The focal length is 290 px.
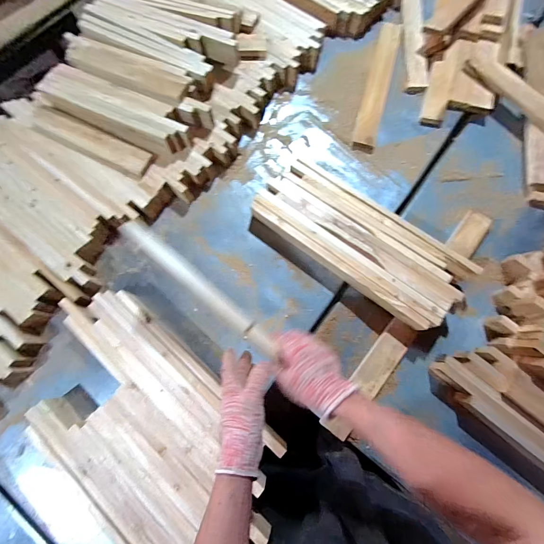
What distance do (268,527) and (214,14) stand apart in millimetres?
1192

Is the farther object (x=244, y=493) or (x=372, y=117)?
(x=372, y=117)

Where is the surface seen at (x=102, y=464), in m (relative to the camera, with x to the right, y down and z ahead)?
(-0.330, 0.374, 0.556)

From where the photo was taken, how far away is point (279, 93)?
85.2 centimetres

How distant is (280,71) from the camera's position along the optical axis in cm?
81.4

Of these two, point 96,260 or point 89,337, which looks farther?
point 96,260

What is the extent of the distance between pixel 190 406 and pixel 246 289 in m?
0.275

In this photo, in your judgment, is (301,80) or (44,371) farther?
(301,80)

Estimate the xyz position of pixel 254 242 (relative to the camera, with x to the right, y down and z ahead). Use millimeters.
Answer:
(-45, -75, 730)

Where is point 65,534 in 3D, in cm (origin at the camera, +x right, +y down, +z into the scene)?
(-41.4, 52.6, 57.3)

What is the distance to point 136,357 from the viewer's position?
0.607m

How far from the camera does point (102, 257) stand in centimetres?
71.4

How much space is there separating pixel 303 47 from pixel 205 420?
1.005 m

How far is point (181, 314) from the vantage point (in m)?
0.684

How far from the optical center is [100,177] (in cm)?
71.4

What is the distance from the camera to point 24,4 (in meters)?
0.911

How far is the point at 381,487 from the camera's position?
548 millimetres

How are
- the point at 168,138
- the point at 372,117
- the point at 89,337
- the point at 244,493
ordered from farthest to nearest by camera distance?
the point at 372,117
the point at 168,138
the point at 89,337
the point at 244,493

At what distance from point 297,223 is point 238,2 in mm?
710

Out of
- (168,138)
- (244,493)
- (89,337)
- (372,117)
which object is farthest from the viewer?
(372,117)

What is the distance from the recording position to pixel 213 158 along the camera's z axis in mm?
761

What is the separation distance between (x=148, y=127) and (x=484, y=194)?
879 mm

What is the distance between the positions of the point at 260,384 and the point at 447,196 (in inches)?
27.65
